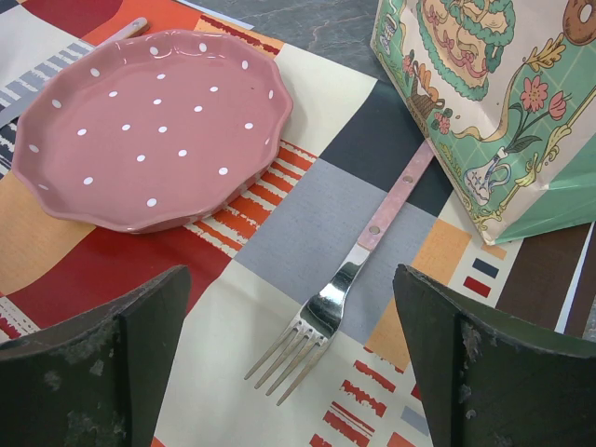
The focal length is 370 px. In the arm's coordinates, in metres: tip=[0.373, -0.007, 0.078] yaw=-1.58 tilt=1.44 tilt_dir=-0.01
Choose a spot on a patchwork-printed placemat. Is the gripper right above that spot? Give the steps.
Patchwork-printed placemat: at (307, 224)
Where the gripper would land: (296, 323)
Error right in the picture ≈ 0.008 m
Error up in the picture ≈ 0.063 m
Picture right, in the arm's axes = (cos(yaw), sin(yaw)) = (cos(-1.58), sin(-1.58)) = (-0.009, -1.000)
Picture up, in the arm's axes = (-sin(yaw), cos(yaw)) = (1.000, -0.009)
Move = error right × picture right + error up × picture up = 0.008 × (-0.009, -1.000) + 0.063 × (1.000, -0.009) = (0.063, -0.009) m
New position = tip + move = (0.373, -0.007) + (0.063, -0.009) = (0.436, -0.016) m
Length of the move = √(0.063² + (-0.009)²) = 0.064 m
Lined up (within 0.02 m)? 0.064 ≥ 0.02, so no
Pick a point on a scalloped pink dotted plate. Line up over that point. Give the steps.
Scalloped pink dotted plate: at (150, 130)
Where the gripper would land: (296, 323)
Error right in the picture ≈ -0.107 m
Error up in the picture ≈ 0.143 m
Picture right, in the arm's axes = (cos(yaw), sin(yaw)) = (cos(-1.58), sin(-1.58)) = (-0.009, -1.000)
Picture up, in the arm's axes = (-sin(yaw), cos(yaw)) = (1.000, -0.009)
Move = error right × picture right + error up × picture up = -0.107 × (-0.009, -1.000) + 0.143 × (1.000, -0.009) = (0.144, 0.106) m
New position = tip + move = (0.373, -0.007) + (0.144, 0.106) = (0.517, 0.099) m
Length of the move = √(0.144² + 0.106²) = 0.179 m
Lined up already (within 0.02 m)? 0.179 ≥ 0.02, so no
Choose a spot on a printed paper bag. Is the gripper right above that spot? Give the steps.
Printed paper bag: at (494, 103)
Where the gripper would land: (296, 323)
Error right in the picture ≈ 0.105 m
Error up in the picture ≈ 0.088 m
Picture right, in the arm's axes = (cos(yaw), sin(yaw)) = (cos(-1.58), sin(-1.58)) = (-0.009, -1.000)
Picture up, in the arm's axes = (-sin(yaw), cos(yaw)) = (1.000, -0.009)
Move = error right × picture right + error up × picture up = 0.105 × (-0.009, -1.000) + 0.088 × (1.000, -0.009) = (0.087, -0.106) m
New position = tip + move = (0.373, -0.007) + (0.087, -0.106) = (0.460, -0.113) m
Length of the move = √(0.087² + (-0.106)²) = 0.137 m
Lined up (within 0.02 m)? 0.137 ≥ 0.02, so no
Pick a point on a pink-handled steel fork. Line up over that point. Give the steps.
Pink-handled steel fork: at (345, 290)
Where the gripper would land: (296, 323)
Error right in the picture ≈ 0.028 m
Error up in the picture ≈ 0.017 m
Picture right, in the arm's axes = (cos(yaw), sin(yaw)) = (cos(-1.58), sin(-1.58)) = (-0.009, -1.000)
Picture up, in the arm's axes = (-sin(yaw), cos(yaw)) = (1.000, -0.009)
Move = error right × picture right + error up × picture up = 0.028 × (-0.009, -1.000) + 0.017 × (1.000, -0.009) = (0.017, -0.028) m
New position = tip + move = (0.373, -0.007) + (0.017, -0.028) = (0.390, -0.035) m
Length of the move = √(0.017² + (-0.028)²) = 0.033 m
Lined up already (within 0.02 m)? 0.033 ≥ 0.02, so no
